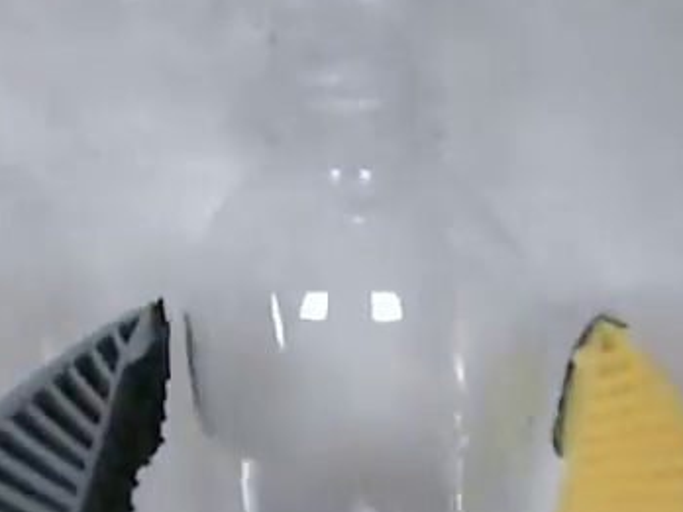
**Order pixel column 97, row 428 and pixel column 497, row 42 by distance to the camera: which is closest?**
Pixel column 97, row 428

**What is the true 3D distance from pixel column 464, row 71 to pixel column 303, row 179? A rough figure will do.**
3 centimetres

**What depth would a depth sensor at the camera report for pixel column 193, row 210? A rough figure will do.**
14 centimetres

